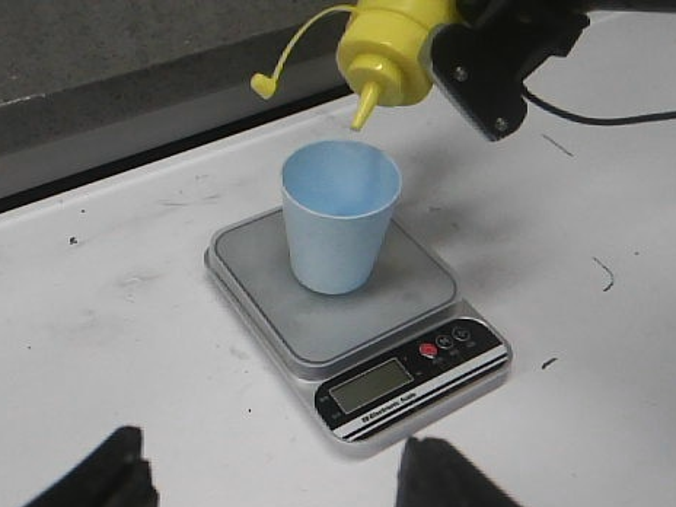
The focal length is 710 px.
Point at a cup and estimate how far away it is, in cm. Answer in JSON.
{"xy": [340, 185], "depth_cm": 48.4}
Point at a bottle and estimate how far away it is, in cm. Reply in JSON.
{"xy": [385, 35], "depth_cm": 40.4}
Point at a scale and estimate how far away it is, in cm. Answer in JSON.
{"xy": [382, 357], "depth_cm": 47.7}
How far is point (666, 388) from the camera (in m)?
0.495
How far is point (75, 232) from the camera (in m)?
0.583
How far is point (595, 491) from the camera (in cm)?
44.2
